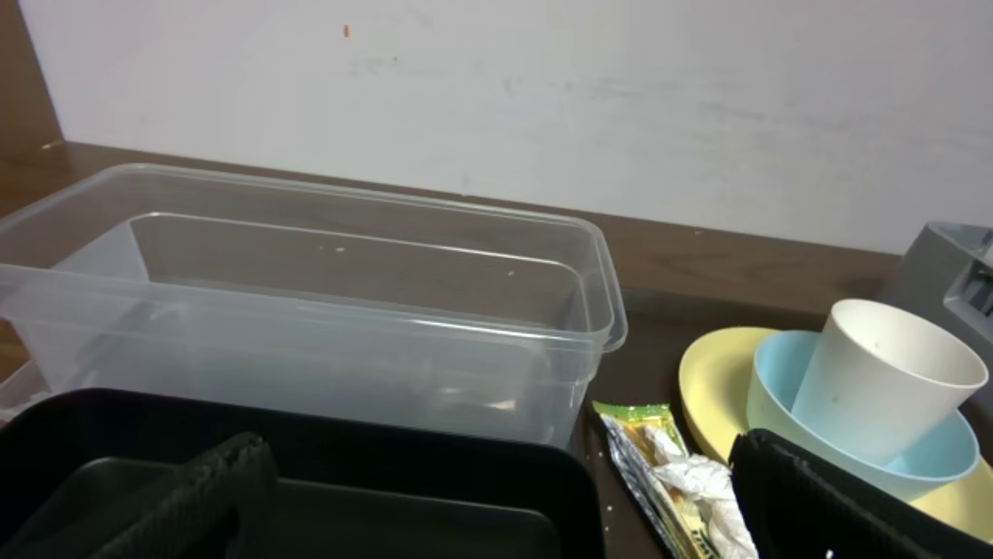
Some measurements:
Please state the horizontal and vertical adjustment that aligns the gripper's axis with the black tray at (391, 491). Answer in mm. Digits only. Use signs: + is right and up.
(-56, -142)
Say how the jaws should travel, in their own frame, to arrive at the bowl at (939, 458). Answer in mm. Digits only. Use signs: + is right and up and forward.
(242, -136, 133)
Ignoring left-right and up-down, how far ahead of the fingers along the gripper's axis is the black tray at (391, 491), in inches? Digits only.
4.6
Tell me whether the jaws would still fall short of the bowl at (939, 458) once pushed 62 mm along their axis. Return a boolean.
true
